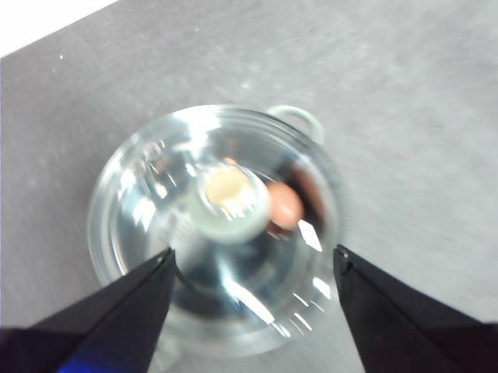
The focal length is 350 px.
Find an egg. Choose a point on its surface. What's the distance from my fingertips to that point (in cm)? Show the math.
Where the fingertips would meet: at (254, 258), depth ≈ 13.3 cm
Egg: at (285, 205), depth ≈ 40.5 cm
Forward = object depth - fingertip depth = 40.5 - 13.3 = 27.2 cm
Right of the fingertips ≈ 3.6 cm
Down from the fingertips ≈ -0.5 cm
Straight-line distance = sqrt(forward^2 + right^2 + down^2) = sqrt(27.2^2 + 3.6^2 + (-0.5)^2) = 27.4 cm
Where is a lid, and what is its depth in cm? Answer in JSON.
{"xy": [222, 184], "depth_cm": 28.3}
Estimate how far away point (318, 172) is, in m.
0.371
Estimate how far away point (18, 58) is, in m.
0.560
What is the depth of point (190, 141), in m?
0.374
